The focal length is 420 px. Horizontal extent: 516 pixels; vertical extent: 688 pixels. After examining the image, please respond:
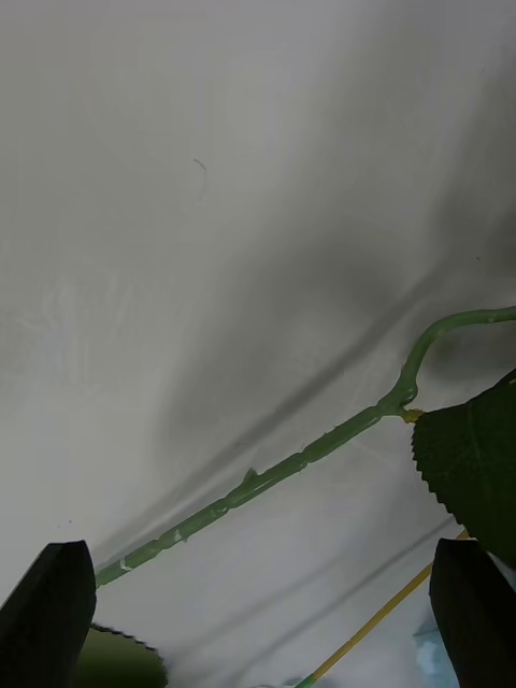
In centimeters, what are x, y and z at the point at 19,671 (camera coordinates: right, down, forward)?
(-4.0, 5.7, 7.3)

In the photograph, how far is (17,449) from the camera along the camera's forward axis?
144 millimetres

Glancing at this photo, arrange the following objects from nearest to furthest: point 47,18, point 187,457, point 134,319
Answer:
point 47,18 → point 134,319 → point 187,457

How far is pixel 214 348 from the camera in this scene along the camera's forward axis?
13.8 cm

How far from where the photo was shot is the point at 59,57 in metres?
0.101

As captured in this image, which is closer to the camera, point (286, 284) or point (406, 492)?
point (286, 284)

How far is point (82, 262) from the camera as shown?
0.398 ft

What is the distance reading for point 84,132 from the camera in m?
0.108

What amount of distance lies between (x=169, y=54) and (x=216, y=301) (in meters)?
0.066

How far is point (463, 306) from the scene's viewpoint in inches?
5.63

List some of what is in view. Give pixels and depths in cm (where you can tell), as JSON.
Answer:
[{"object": "yellowish hydrangea stem", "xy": [372, 620], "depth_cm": 20.9}, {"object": "green leaf", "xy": [474, 452]}]

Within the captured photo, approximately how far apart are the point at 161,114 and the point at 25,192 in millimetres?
42

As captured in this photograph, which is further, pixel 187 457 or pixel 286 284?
pixel 187 457

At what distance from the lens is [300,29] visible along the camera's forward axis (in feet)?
0.345

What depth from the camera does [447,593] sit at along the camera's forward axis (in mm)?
92

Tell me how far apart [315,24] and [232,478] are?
14.5 centimetres

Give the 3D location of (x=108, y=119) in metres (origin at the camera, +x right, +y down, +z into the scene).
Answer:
(-0.037, -0.058, 0.108)

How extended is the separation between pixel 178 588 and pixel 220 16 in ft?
0.666
